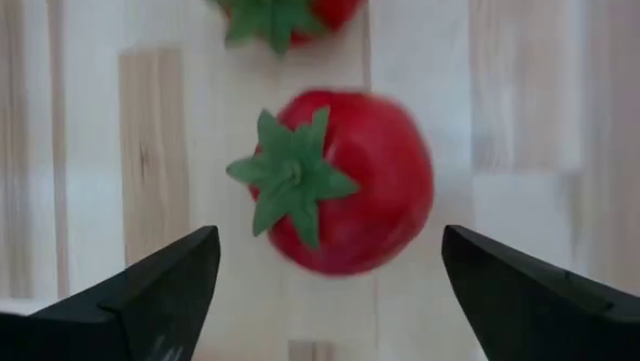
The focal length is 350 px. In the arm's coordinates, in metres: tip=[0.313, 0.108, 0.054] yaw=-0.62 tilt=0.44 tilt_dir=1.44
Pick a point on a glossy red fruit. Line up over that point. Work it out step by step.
Glossy red fruit: at (372, 219)
Going straight down, the gripper lands at: (335, 241)
Gap right in the picture ≈ 0.012 m
Gap up in the picture ≈ 0.007 m
Picture right, in the arm's axes = (cos(yaw), sin(yaw)) = (cos(-0.62), sin(-0.62)) = (0.814, -0.581)
Picture up, in the arm's axes = (-sin(yaw), cos(yaw)) = (0.581, 0.814)
Move = gap right * picture right + gap up * picture up = 0.012 * (0.814, -0.581) + 0.007 * (0.581, 0.814) = (0.014, -0.001) m
Goal = tip + move = (0.313, 0.108) + (0.014, -0.001) = (0.327, 0.107) m
Length of the move = sqrt(0.014^2 + (-0.001)^2) = 0.014 m
Lined up to begin with (within 0.02 m)? 0.014 < 0.02, so yes
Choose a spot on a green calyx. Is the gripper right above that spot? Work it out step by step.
Green calyx: at (296, 179)
Going straight down, the gripper lands at: (335, 241)
Gap right in the picture ≈ -0.012 m
Gap up in the picture ≈ 0.020 m
Picture right, in the arm's axes = (cos(yaw), sin(yaw)) = (cos(-0.62), sin(-0.62)) = (0.814, -0.581)
Picture up, in the arm's axes = (-sin(yaw), cos(yaw)) = (0.581, 0.814)
Move = gap right * picture right + gap up * picture up = -0.012 * (0.814, -0.581) + 0.020 * (0.581, 0.814) = (0.002, 0.023) m
Goal = tip + move = (0.313, 0.108) + (0.002, 0.023) = (0.315, 0.131) m
Length of the move = sqrt(0.002^2 + 0.023^2) = 0.023 m
Lined up (within 0.02 m)? 0.023 >= 0.02, so no
